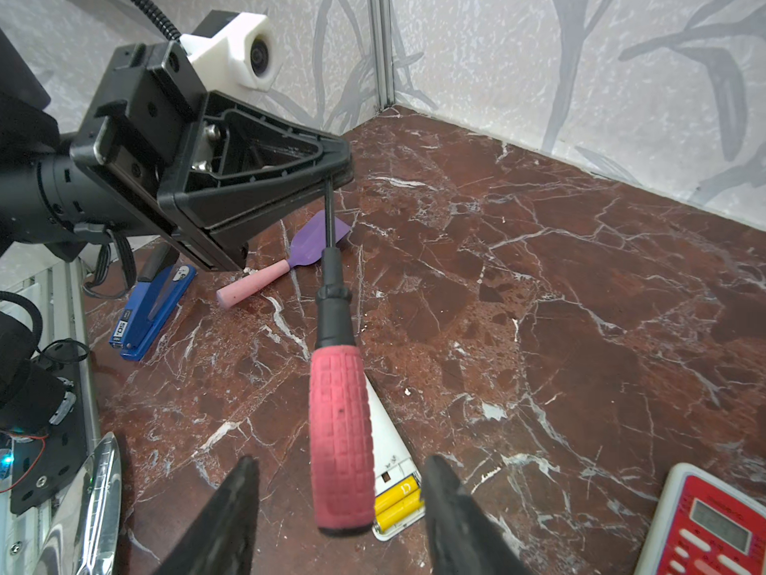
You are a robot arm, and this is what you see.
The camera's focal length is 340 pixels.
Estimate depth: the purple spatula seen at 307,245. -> 0.485 metres
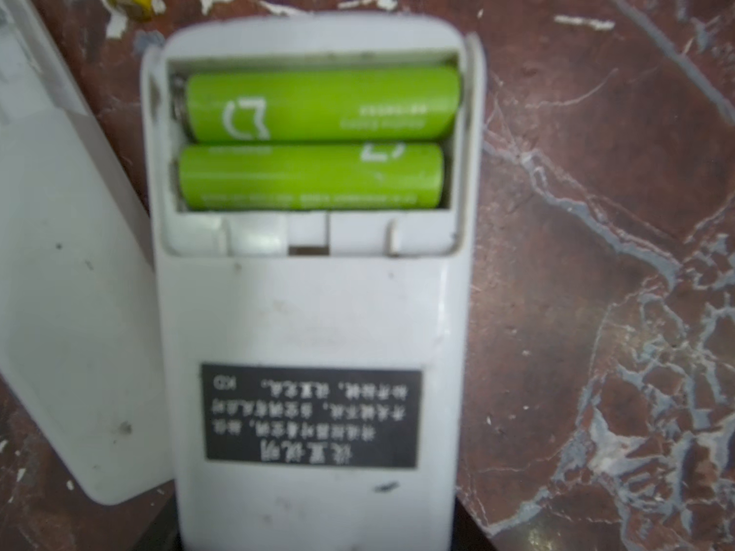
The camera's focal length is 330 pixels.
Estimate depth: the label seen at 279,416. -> 0.055 metres
